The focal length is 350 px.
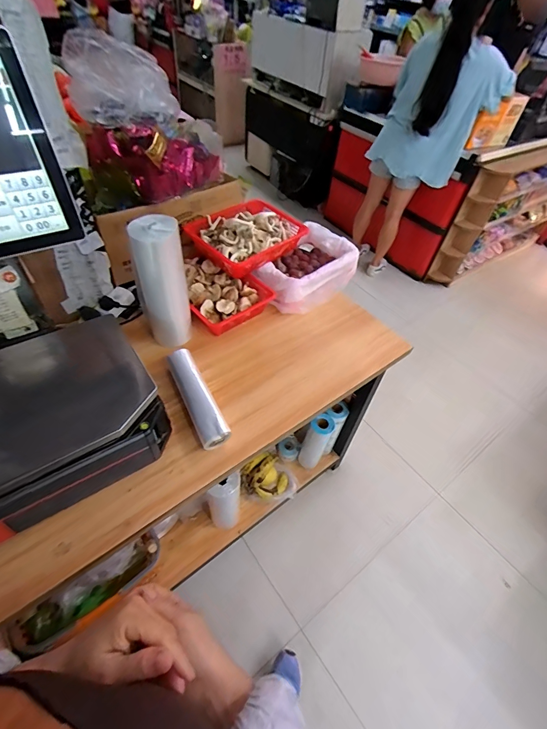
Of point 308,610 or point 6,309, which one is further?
point 308,610

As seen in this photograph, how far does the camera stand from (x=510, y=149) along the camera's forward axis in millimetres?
2170

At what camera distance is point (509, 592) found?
128.6cm

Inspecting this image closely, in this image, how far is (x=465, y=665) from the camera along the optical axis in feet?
3.824

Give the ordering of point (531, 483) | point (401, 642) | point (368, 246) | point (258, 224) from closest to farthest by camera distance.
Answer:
point (258, 224), point (401, 642), point (531, 483), point (368, 246)

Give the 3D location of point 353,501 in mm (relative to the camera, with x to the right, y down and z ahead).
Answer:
(337, 575, 1465)

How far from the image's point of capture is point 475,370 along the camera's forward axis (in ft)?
7.055

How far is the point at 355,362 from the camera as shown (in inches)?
36.27

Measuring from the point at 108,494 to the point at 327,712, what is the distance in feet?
3.513

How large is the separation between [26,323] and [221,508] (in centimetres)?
87.5

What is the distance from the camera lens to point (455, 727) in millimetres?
1067

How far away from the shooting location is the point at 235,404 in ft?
2.665

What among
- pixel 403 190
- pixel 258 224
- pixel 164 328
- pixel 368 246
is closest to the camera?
pixel 164 328

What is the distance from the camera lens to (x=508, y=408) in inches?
73.37

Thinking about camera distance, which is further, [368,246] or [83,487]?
[368,246]

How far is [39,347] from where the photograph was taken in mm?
730

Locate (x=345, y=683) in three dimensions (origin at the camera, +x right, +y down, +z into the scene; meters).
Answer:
(0.233, 1.039, 1.136)

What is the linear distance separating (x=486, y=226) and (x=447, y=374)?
41.34 inches

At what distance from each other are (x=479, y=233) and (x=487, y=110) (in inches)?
26.60

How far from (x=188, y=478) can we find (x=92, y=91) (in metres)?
0.882

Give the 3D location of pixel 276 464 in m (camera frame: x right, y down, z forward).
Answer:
(0.013, 0.397, 1.393)

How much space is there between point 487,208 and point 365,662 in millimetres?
2432
